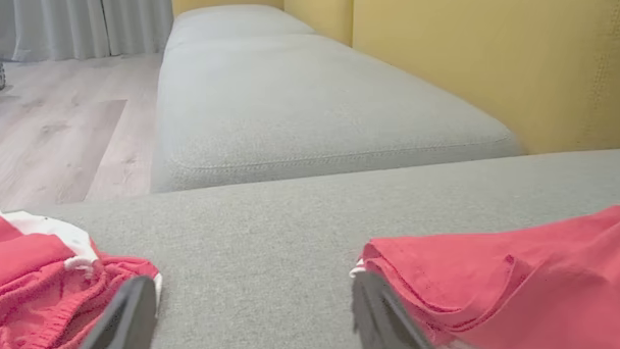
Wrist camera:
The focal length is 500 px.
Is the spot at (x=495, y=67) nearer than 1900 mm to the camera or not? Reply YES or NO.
YES

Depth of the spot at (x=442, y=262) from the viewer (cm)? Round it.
Approximately 31 cm.

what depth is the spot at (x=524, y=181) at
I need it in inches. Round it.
Somewhere near 20 in.

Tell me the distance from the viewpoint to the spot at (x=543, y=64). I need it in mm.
Looks like 816 mm.

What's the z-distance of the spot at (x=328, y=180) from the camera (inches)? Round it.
21 in, roughly.

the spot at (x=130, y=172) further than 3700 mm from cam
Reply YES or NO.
NO

